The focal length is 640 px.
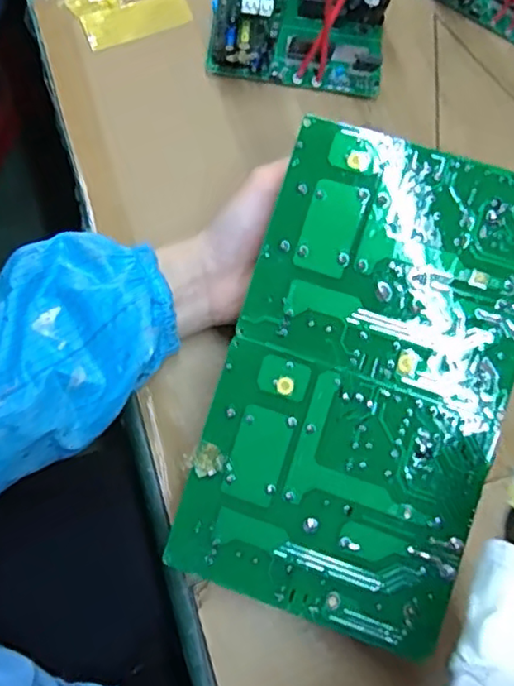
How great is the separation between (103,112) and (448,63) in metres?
0.28

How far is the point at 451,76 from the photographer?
46.2cm

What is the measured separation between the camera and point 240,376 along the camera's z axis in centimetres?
33.3

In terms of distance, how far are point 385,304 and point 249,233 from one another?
0.08 metres

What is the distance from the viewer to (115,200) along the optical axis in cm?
58.2

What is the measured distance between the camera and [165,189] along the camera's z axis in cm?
58.2

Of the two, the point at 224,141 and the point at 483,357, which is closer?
the point at 483,357

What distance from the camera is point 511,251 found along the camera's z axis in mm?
326

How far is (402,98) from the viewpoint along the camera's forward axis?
0.46 metres

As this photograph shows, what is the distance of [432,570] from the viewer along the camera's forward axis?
0.33m

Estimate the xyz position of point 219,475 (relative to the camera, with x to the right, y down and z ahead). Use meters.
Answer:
(-0.020, 0.066, 0.335)

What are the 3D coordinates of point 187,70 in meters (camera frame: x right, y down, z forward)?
(-0.056, -0.220, 0.498)

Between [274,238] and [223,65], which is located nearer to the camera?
[274,238]

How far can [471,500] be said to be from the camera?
32.9 centimetres

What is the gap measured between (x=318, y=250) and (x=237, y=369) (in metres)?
0.07

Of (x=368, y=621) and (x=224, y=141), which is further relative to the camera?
(x=224, y=141)

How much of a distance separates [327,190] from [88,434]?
0.607ft

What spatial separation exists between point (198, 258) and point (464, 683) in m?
0.23

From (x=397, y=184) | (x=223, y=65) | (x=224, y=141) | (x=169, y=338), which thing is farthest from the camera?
(x=224, y=141)

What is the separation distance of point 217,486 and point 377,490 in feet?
0.26

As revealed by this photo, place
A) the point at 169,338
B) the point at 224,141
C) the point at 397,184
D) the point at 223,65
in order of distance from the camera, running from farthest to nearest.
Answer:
the point at 224,141, the point at 223,65, the point at 169,338, the point at 397,184

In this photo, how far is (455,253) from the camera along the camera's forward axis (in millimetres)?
328

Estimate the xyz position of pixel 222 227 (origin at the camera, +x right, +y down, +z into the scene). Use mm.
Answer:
(-19, -65, 352)
